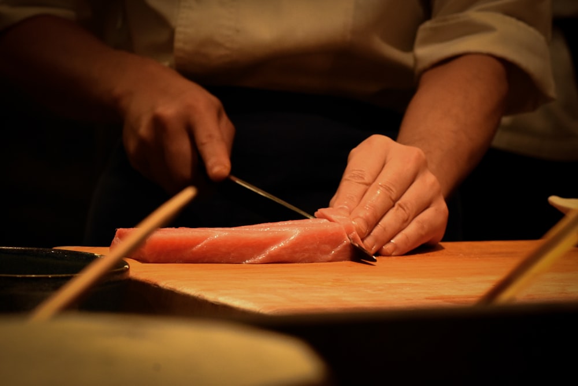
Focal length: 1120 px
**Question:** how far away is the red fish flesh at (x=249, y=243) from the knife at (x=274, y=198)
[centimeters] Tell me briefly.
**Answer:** The knife at (x=274, y=198) and the red fish flesh at (x=249, y=243) are 13.0 centimetres apart.

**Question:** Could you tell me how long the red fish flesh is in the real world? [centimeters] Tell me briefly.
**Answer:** The overall length of the red fish flesh works out to 24.3 centimetres.

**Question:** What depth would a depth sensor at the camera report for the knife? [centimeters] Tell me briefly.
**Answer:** The estimated depth of the knife from the camera is 124.1 centimetres.

